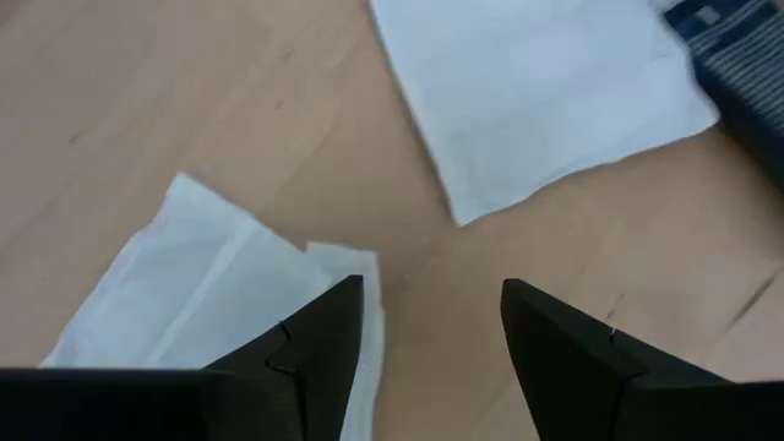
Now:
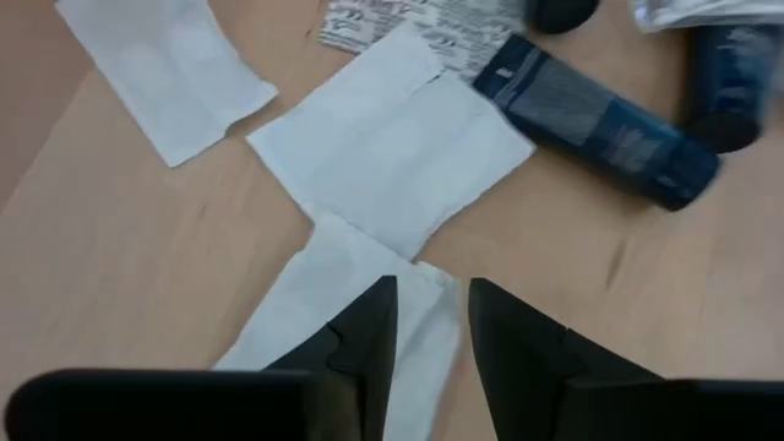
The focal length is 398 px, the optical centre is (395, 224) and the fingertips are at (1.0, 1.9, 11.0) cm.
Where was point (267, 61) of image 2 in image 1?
out of view
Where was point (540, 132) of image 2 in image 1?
[733, 102]
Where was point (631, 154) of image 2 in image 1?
out of view
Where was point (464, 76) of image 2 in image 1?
[653, 2]
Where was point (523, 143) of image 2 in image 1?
[705, 110]
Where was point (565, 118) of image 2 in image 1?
[773, 94]
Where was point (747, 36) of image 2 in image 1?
out of view
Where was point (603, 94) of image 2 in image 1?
out of view
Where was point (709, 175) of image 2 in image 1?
out of view
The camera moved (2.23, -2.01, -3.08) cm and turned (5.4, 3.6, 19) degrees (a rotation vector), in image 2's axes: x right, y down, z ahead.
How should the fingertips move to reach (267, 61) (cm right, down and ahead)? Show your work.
Same point in image 1: out of view, so can't triangulate
Depth by eye ≈ 17.2 cm
Right of the camera = (x - centre x) · depth / focal length = (267 - 395) · 17.2 / 398 = -5.5 cm
Down from the camera = (y - centre y) · depth / focal length = (61 - 224) · 17.2 / 398 = -7.0 cm
From the fingertips = (right, down, depth) - fingertips = (-5.5, -7.0, 17.2) - (1.0, 1.9, 11.0) = (-6.5, -8.9, 6.2) cm
Between the fingers? no
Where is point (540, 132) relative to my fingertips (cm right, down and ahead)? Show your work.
Same point in image 1: (733, 102)
Lens distortion: small
Corrected for the turn = (733, 102) rotated by (-5.4, -3.6, -19) degrees = (635, 55)
Parallax in x = 635 - 540 = 95 px
Pixels from centre = 635 - 395 = 240 px
Depth = (focal length · move right - pixels from centre · move ahead) / parallax = (398 · 2.23 - 240 · (-3.08)) / 95 = (887.54 - (-739.2)) / 95 = 1626.74 / 95 = 17.1 cm
Right of the camera = (x - centre x) · depth / focal length = (540 - 395) · 17.1 / 398 = 6.2 cm
Down from the camera = (y - centre y) · depth / focal length = (132 - 224) · 17.1 / 398 = -4.0 cm
From the fingertips = (right, down, depth) - fingertips = (6.2, -4.0, 17.1) - (1.0, 1.9, 11.0) = (5.2, -5.9, 6.1) cm
Between the fingers? no
